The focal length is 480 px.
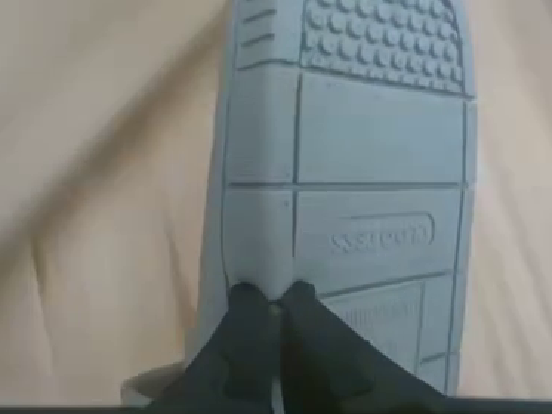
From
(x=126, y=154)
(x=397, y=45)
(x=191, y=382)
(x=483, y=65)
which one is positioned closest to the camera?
(x=191, y=382)

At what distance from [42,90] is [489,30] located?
1.200ft

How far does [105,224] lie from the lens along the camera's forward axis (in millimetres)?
319

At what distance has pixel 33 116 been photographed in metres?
0.28

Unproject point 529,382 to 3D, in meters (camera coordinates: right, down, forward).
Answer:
(0.181, 0.127, 0.359)

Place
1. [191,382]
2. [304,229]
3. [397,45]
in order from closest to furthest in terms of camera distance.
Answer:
[191,382]
[304,229]
[397,45]

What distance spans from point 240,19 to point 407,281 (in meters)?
0.08

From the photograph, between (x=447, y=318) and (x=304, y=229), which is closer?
(x=304, y=229)

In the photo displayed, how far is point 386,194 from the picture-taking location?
0.418ft

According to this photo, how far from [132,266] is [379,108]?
0.23m

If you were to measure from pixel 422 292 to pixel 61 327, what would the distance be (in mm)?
248

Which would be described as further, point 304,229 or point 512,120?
point 512,120

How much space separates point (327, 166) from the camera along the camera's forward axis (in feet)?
0.38

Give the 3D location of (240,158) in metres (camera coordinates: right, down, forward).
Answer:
(-0.009, -0.011, 0.111)

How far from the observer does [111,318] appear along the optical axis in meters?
0.30

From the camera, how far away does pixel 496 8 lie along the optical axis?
0.44m

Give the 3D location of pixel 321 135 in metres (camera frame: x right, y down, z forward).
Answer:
(0.011, -0.017, 0.116)

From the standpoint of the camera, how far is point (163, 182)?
0.34 meters

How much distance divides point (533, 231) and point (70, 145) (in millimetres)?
347

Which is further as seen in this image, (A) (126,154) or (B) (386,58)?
(A) (126,154)

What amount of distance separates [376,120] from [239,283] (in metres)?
0.06

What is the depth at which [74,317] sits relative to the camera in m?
0.30

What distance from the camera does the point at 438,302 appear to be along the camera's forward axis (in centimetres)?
13.8
